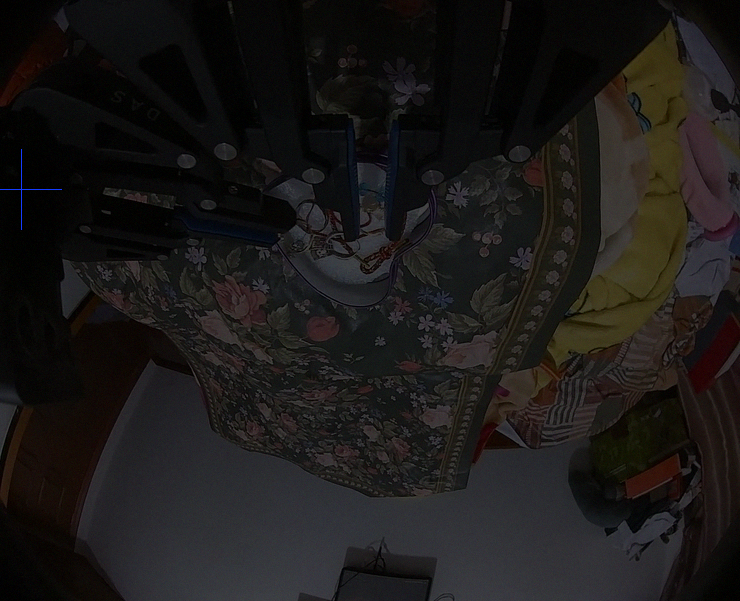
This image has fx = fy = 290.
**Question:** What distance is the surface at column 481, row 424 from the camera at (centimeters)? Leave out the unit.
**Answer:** 43.9

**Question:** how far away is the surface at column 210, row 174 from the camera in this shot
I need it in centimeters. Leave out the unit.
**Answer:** 8.4

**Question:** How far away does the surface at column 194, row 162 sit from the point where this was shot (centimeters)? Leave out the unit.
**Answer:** 7.2

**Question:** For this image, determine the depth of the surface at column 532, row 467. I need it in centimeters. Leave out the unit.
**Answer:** 109.8

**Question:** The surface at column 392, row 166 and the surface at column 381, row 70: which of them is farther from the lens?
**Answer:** surface at column 381, row 70

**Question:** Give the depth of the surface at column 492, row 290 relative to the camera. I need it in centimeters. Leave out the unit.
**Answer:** 18.5

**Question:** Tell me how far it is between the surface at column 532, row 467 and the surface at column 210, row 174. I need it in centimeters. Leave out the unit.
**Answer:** 161.7

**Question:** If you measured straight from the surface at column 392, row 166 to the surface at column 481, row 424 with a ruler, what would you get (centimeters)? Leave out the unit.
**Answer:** 48.1

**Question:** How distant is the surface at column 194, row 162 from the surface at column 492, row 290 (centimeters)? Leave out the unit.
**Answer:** 18.6

